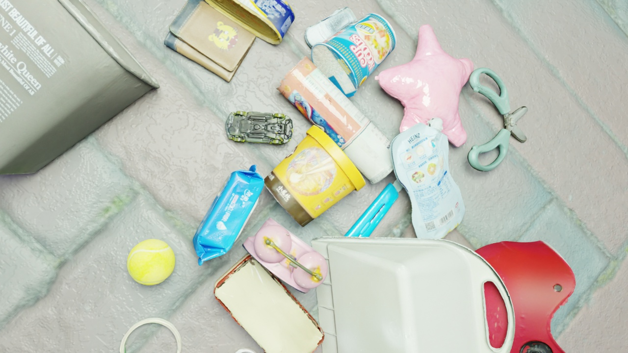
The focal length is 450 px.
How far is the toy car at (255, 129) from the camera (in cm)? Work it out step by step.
Opposite edges: (225, 125), (293, 130)
Actual size: about 10.6 cm
Size in the image = sqrt((293 - 225)^2 + (130 - 125)^2) = 68 px
Depth = focal length * actual size / size in the image = 450 * 10.6 / 68 = 70.1 cm
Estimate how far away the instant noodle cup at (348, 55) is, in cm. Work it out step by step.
Opposite edges: (384, 18), (326, 76)
Actual size: about 12.9 cm
Size in the image = sqrt((384 - 326)^2 + (76 - 18)^2) = 82 px
Depth = focal length * actual size / size in the image = 450 * 12.9 / 82 = 70.8 cm
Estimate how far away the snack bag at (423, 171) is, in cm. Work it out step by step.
Opposite edges: (413, 125), (441, 238)
Actual size: about 18.0 cm
Size in the image = sqrt((441 - 413)^2 + (238 - 125)^2) = 116 px
Depth = focal length * actual size / size in the image = 450 * 18.0 / 116 = 69.8 cm
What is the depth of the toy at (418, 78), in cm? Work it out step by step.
Opposite edges: (424, 25), (459, 146)
Actual size: about 20.3 cm
Size in the image = sqrt((459 - 424)^2 + (146 - 25)^2) = 126 px
Depth = focal length * actual size / size in the image = 450 * 20.3 / 126 = 72.5 cm
